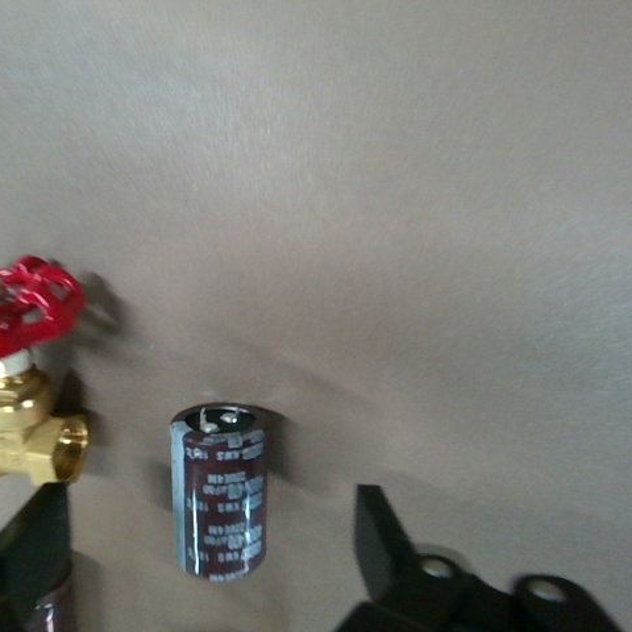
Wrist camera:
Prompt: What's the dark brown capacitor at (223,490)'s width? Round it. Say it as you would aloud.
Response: Three centimetres.

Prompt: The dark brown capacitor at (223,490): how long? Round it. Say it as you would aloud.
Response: Five centimetres.

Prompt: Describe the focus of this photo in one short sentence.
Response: The photo is slightly soft and grainy, so fine details such as small print are hard to read.

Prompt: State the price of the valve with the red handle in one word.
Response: Unknown

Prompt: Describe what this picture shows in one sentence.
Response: A dark brown cylindrical capacitor stands on a plain greyish surface near a brass valve with a red handle, with black gripper fingers visible along the bottom edge.

